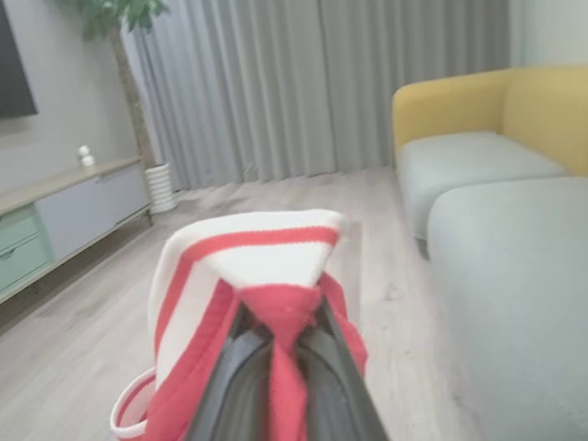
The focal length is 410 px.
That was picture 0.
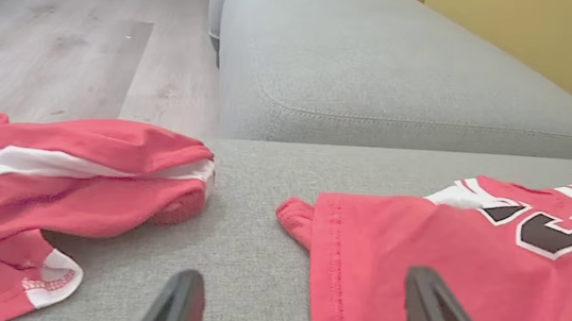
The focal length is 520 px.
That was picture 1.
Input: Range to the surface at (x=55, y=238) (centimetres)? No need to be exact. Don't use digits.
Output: twenty-nine centimetres
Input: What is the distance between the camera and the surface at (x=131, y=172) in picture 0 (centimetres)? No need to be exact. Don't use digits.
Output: two hundred seventy-four centimetres
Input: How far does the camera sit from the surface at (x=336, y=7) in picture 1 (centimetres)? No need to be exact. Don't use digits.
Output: one hundred fourteen centimetres
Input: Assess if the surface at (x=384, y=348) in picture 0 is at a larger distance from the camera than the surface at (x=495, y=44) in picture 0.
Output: no
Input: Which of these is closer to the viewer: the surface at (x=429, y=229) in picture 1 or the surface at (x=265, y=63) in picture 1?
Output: the surface at (x=429, y=229) in picture 1
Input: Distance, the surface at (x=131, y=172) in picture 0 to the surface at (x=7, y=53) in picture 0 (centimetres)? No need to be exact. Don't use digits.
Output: ninety-four centimetres
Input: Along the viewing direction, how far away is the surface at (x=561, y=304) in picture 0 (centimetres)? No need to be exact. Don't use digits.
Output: seventy-two centimetres
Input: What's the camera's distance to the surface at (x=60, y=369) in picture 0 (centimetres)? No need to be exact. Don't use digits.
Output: one hundred thirty-nine centimetres
